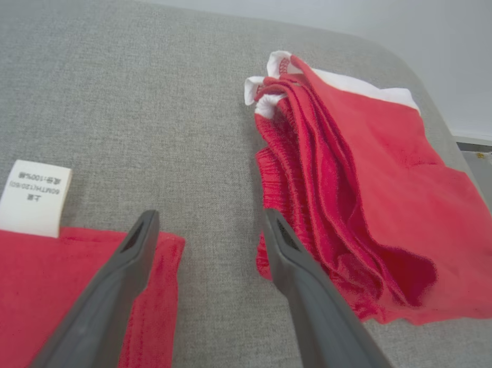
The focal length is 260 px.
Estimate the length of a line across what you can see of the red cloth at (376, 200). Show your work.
Physical size ≈ 17.4 cm
Edges: (271, 77), (477, 318)
Size in pixels = √((477 − 271)² + (318 − 77)²) = 317 px
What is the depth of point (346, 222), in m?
0.11
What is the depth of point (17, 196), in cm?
11.2
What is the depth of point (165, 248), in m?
0.13
